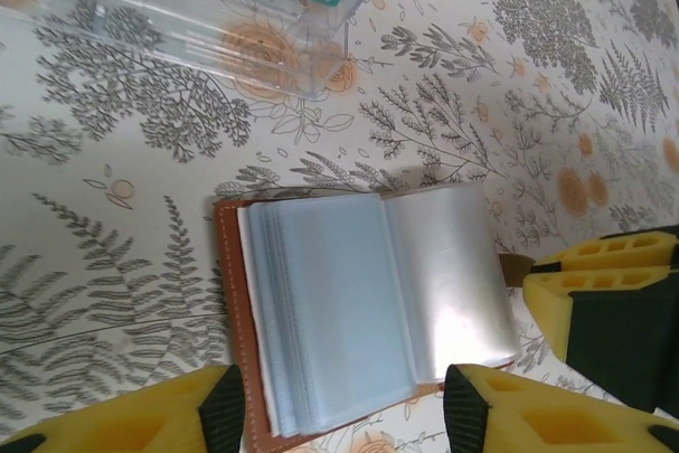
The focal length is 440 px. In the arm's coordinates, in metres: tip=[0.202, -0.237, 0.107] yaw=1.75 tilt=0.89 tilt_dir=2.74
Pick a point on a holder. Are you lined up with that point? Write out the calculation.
Holder: at (348, 312)
Going straight down, the gripper lands at: (210, 367)
Offset right in the image ≈ 0.057 m
Offset up in the image ≈ 0.021 m
Image right, in the arm's axes = (cos(yaw), sin(yaw)) = (cos(1.75), sin(1.75)) = (-0.178, 0.984)
Image up, in the arm's axes = (-sin(yaw), cos(yaw)) = (-0.984, -0.178)
Move = offset right · image right + offset up · image up = 0.057 · (-0.178, 0.984) + 0.021 · (-0.984, -0.178) = (-0.031, 0.052) m
Goal = tip + move = (0.202, -0.237) + (-0.031, 0.052) = (0.171, -0.185) m
Length of the move = √((-0.031)² + 0.052²) = 0.061 m
Lined up (within 0.02 m)? 0.061 ≥ 0.02, so no
